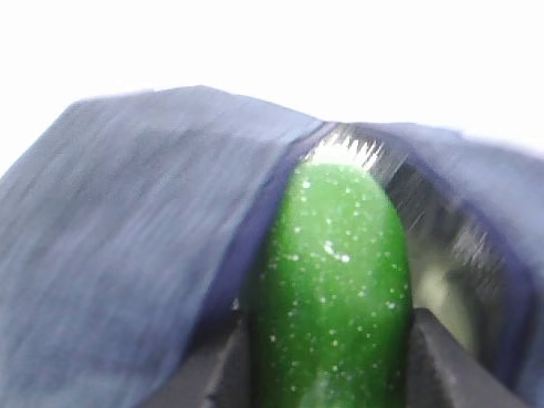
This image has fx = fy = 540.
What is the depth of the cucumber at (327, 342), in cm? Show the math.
True size: about 3.1 cm
Opposite edges: (252, 338), (405, 348)
Size in pixels = sqrt((405 - 252)^2 + (348 - 338)^2) = 153 px
Distance = focal length * true size / size in pixels = 540 * 3.1 / 153 = 10.9 cm
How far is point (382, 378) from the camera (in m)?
0.108
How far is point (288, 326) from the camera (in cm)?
10.5
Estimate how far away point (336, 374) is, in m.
0.105
